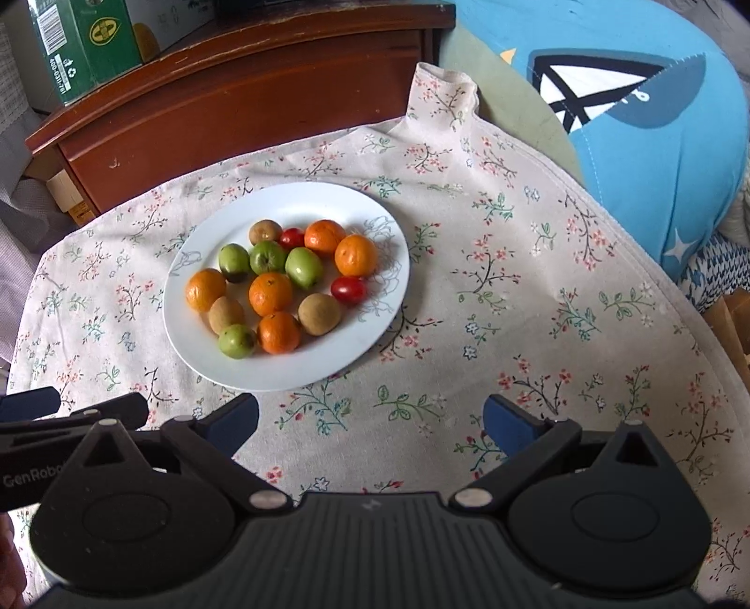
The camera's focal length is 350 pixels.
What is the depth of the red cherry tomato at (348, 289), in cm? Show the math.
Real size ~ 2.6 cm
Edges: (330, 289), (367, 291)
Size in pixels = sqrt((367 - 330)**2 + (291 - 289)**2) = 37 px
Distance from the camera = focal length * real size / size in pixels = 350 * 2.6 / 37 = 24.6 cm
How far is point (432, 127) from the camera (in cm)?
34.2
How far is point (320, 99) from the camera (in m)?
0.324
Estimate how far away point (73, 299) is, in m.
0.285
